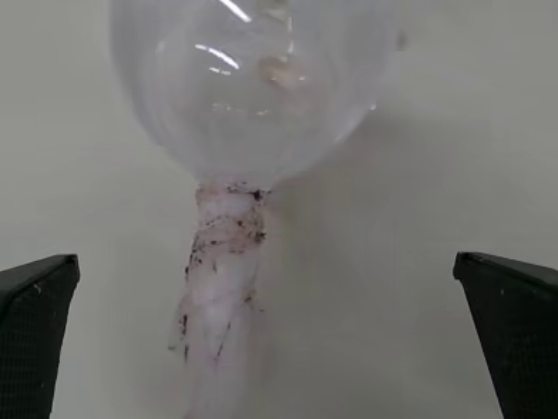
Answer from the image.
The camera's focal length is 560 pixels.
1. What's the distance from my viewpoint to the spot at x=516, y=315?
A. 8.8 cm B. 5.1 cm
A. 8.8 cm
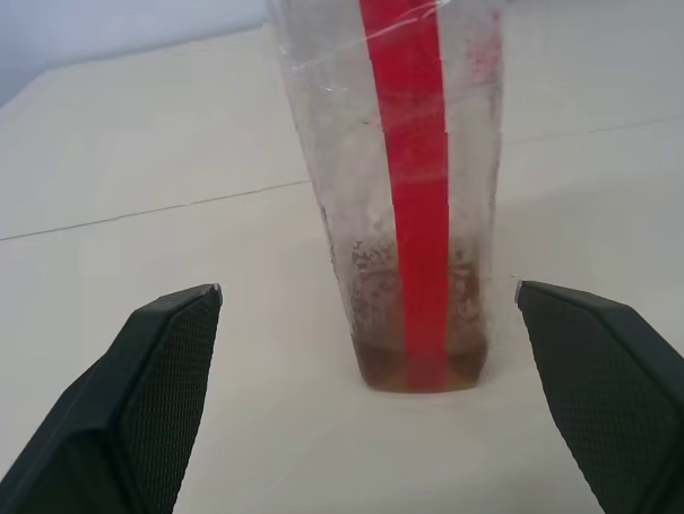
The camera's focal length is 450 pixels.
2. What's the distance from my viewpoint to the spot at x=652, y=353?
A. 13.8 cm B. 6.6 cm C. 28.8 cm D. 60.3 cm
B. 6.6 cm
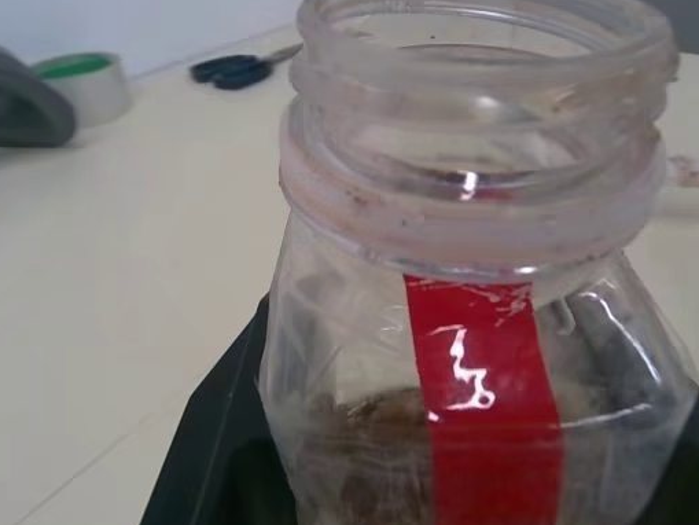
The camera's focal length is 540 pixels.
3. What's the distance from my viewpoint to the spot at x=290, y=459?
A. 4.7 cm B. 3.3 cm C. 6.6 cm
C. 6.6 cm
